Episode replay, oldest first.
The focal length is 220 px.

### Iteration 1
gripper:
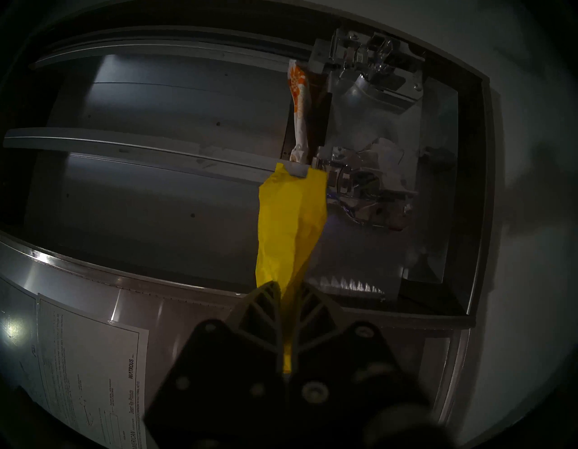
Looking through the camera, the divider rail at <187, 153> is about 18.9 cm away.
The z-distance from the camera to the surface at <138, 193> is 26.0 cm.

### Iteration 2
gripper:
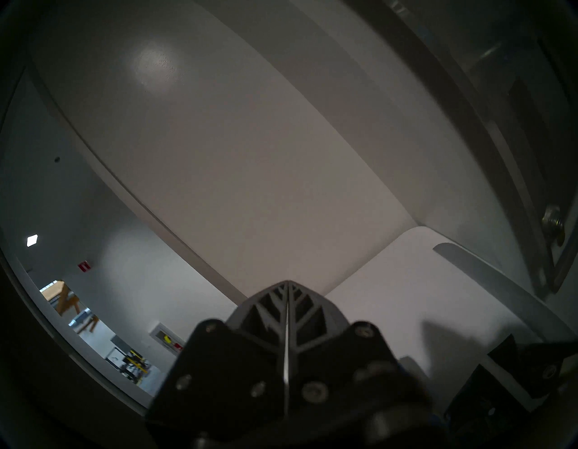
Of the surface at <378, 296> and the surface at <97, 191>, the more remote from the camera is the surface at <97, 191>.
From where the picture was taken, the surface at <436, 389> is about 19.8 cm away.
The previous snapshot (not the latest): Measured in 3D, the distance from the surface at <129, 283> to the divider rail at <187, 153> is 11.9 cm.
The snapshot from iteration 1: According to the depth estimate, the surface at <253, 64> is 19.8 cm from the camera.
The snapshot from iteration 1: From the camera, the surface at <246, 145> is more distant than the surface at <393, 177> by 9.1 cm.
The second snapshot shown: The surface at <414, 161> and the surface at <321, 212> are 25.6 cm apart.
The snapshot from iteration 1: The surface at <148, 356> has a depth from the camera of 16.9 cm.
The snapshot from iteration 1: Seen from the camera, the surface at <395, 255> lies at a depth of 20.4 cm.
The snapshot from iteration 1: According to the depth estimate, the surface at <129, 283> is 16.1 cm from the camera.
